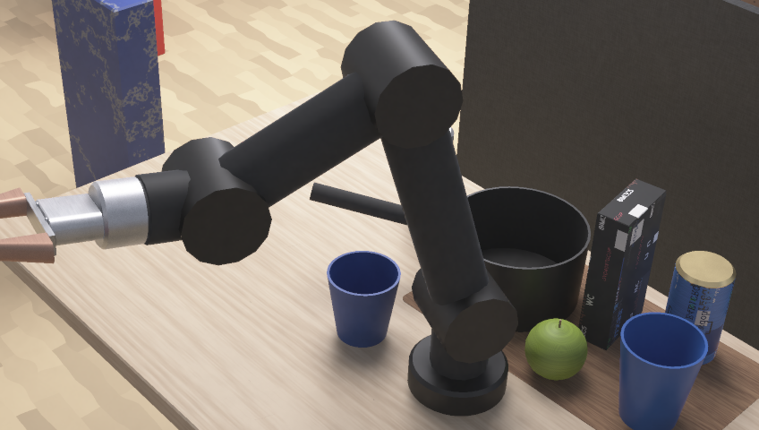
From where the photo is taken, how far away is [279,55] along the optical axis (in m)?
3.428

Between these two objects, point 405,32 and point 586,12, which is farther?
point 586,12

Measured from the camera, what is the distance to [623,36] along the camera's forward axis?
1.829 meters

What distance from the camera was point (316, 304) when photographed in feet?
4.753

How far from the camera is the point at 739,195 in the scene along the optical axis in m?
1.776

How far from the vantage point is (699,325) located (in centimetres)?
133.9

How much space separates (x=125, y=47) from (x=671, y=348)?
1.439m

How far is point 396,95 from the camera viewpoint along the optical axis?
1.042 metres

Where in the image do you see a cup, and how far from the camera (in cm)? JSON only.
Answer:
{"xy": [362, 311], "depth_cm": 134.4}

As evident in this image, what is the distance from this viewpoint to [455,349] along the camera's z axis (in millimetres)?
1244

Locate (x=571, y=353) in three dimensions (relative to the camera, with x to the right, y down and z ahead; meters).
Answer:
(0.210, 0.151, 1.314)

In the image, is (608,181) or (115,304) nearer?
(115,304)

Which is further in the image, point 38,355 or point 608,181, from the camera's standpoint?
point 38,355

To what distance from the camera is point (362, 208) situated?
4.702ft

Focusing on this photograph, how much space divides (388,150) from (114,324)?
0.466 meters

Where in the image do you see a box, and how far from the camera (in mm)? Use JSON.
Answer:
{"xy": [620, 262], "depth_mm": 1323}

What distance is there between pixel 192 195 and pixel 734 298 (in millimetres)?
1073

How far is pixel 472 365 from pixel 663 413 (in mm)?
206

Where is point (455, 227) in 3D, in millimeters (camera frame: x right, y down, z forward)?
(73, 12, 1170)
